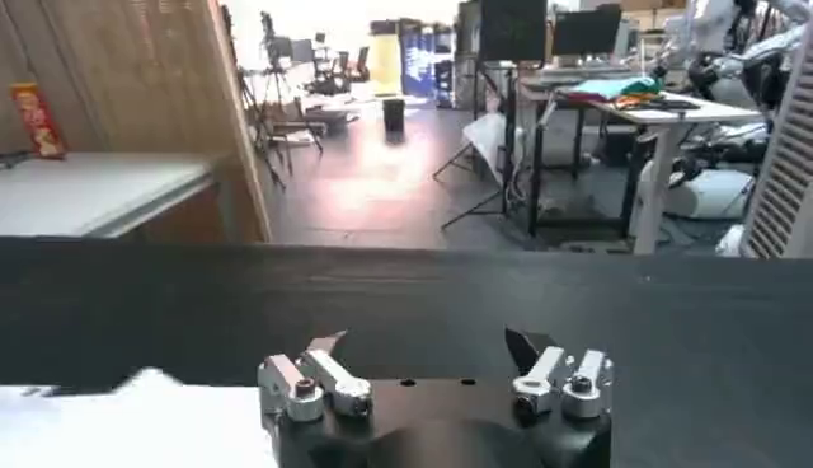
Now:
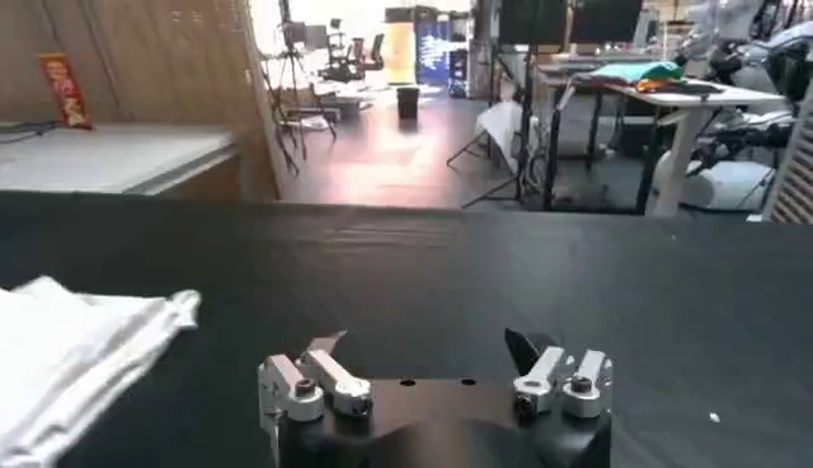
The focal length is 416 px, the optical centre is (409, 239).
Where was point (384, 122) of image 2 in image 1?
[370, 135]
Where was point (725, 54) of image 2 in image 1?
[702, 66]
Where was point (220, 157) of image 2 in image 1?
[198, 186]
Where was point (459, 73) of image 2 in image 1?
[444, 84]
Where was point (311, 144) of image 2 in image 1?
[298, 159]
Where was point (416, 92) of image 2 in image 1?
[401, 104]
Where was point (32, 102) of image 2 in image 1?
[4, 130]
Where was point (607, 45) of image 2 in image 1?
[589, 56]
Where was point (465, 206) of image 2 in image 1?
[452, 221]
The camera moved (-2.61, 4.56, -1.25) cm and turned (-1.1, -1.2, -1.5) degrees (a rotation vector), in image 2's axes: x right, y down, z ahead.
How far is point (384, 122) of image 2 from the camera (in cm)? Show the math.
Match in image 1: (370, 135)
Lens distortion: small
Without the rotation = (370, 135) rotated by (1.1, 1.2, 1.5) degrees = (381, 126)
Disparity in y = 126 - 122 = 4 px, too small to triangulate
Depth: about 500.1 cm
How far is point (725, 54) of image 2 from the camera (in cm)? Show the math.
Match in image 1: (702, 66)
Lens distortion: small
Without the rotation = (702, 66) rotated by (1.1, 1.2, 1.5) degrees = (722, 62)
Disparity in y = 62 - 54 = 8 px, too small to triangulate
Depth: about 215.3 cm
